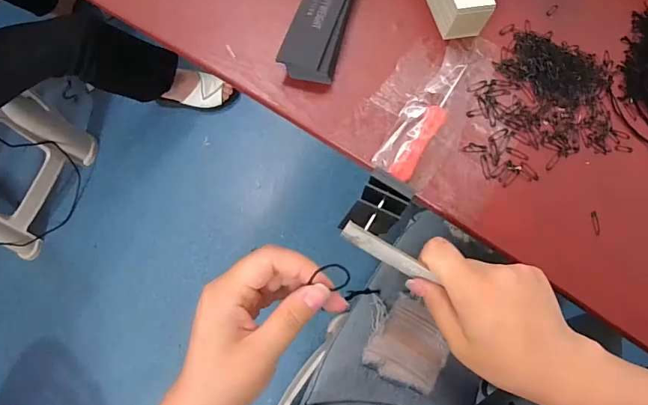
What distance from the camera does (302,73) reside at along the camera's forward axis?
1.039 ft

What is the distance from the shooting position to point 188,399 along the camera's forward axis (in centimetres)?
25.6

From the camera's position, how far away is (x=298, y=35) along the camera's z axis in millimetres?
319

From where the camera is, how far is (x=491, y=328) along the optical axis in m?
0.248

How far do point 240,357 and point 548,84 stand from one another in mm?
310

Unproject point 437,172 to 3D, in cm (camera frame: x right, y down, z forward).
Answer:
(7.9, -2.1, 31.7)

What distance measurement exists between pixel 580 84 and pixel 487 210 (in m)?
0.150

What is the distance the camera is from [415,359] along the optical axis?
0.464m

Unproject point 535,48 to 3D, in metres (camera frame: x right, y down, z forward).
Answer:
(0.173, -0.134, 0.344)

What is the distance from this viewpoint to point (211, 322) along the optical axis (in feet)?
0.839

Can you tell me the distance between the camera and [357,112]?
329 millimetres

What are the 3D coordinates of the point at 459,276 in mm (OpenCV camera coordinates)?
(81, 45, 265)

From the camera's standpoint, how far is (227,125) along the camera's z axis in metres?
1.166

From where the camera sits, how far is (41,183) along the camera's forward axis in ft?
3.255
